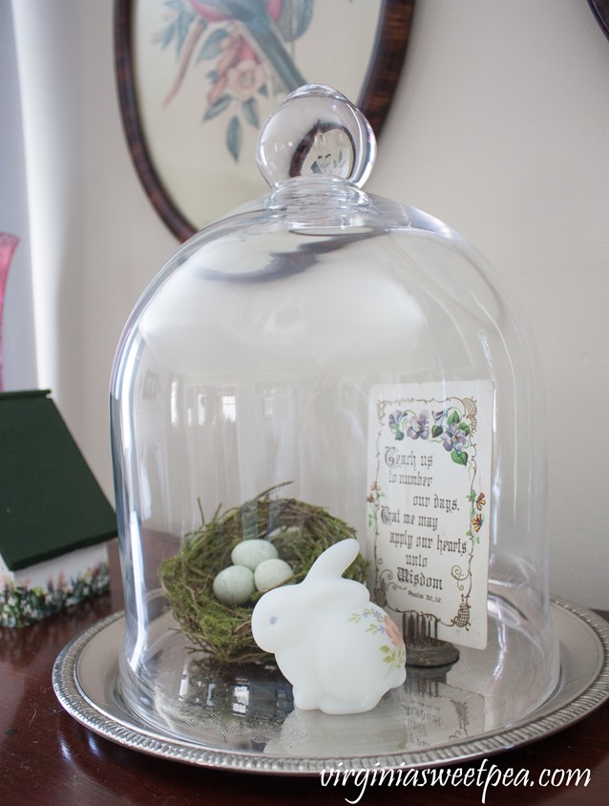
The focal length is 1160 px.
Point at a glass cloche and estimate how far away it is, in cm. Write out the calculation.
Location: (325, 454)
Edges: (306, 86), (349, 750)
Span in the image = √((349 - 306)² + (750 - 86)²) = 665 px
Real span ≈ 34.2 cm
Distance from the camera = focal length · real span / span in the image = 1160 · 34.2 / 665 = 59.7 cm
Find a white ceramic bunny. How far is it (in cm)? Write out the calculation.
Location: (330, 638)
Edges: (300, 583), (370, 707)
Span in the image = √((370 - 300)² + (707 - 583)²) = 142 px
Real span ≈ 6.3 cm
Distance from the camera = focal length · real span / span in the image = 1160 · 6.3 / 142 = 51.5 cm
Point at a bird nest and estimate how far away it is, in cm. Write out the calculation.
Location: (215, 556)
Edges: (178, 623), (322, 508)
Span in the image = √((322 - 178)² + (623 - 508)²) = 184 px
Real span ≈ 9.5 cm
Distance from the camera = focal length · real span / span in the image = 1160 · 9.5 / 184 = 59.9 cm
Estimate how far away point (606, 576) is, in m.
0.677
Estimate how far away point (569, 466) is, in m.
0.686
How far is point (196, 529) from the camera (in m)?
0.627
